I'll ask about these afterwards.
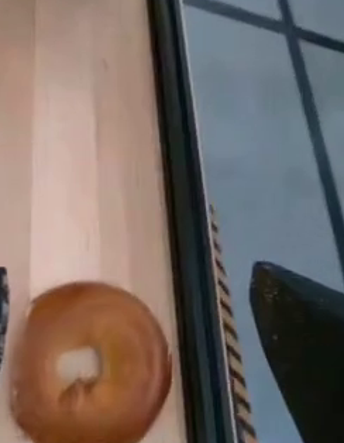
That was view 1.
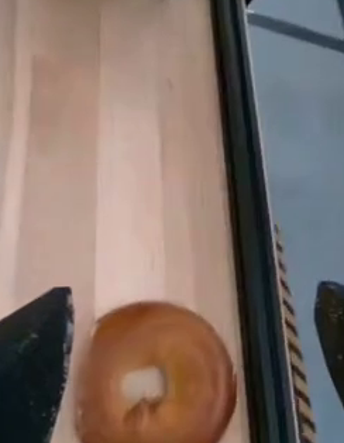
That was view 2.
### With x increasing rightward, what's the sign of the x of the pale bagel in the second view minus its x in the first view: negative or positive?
Positive.

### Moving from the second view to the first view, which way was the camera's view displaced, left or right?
Right.

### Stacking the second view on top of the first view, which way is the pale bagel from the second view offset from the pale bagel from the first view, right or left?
Right.

